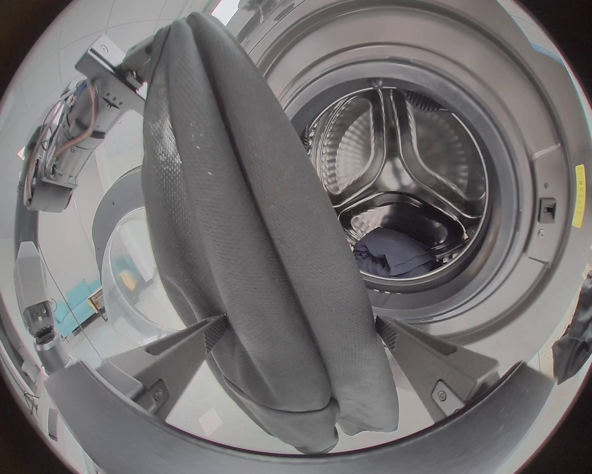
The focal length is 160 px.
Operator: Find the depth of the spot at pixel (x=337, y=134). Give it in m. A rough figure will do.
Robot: Approximately 0.41 m
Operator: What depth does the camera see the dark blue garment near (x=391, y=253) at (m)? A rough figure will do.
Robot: Approximately 0.28 m
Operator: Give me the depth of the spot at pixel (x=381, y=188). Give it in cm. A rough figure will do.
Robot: Approximately 39 cm
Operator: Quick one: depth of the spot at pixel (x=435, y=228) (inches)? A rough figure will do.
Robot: Approximately 13 in
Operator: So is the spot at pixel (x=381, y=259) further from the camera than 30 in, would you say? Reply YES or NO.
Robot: NO
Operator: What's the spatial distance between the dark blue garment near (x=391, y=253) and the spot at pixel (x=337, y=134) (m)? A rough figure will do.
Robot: Approximately 0.36 m
